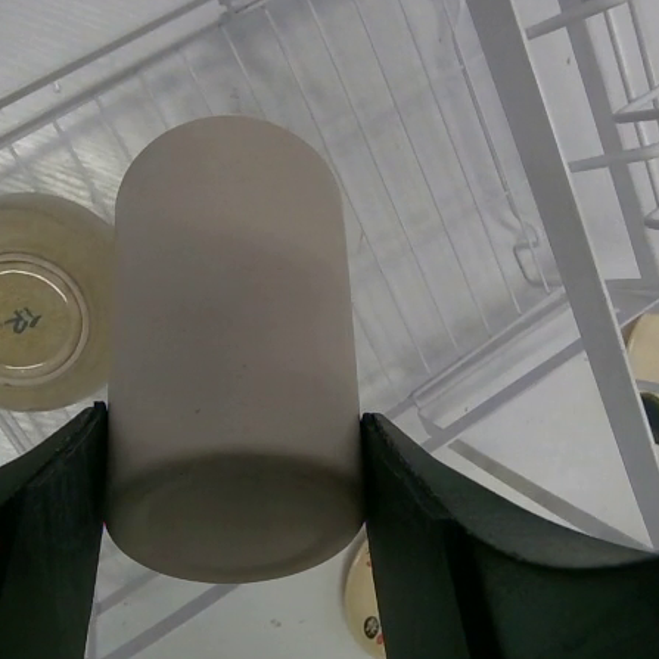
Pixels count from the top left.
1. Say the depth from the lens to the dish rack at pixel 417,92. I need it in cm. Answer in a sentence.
In this image, the depth of the dish rack at pixel 417,92 is roughly 39.7 centimetres.
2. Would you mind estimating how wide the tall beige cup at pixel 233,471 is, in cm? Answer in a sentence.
The width of the tall beige cup at pixel 233,471 is 5.7 centimetres.
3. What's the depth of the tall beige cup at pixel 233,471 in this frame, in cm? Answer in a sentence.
The camera sees the tall beige cup at pixel 233,471 at a depth of 11.5 centimetres.
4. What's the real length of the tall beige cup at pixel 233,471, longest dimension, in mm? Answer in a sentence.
The length of the tall beige cup at pixel 233,471 is about 116 millimetres.
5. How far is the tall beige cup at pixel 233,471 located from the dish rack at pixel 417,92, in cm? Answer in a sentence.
Taking depth into account, the tall beige cup at pixel 233,471 and the dish rack at pixel 417,92 are 36.7 centimetres apart.
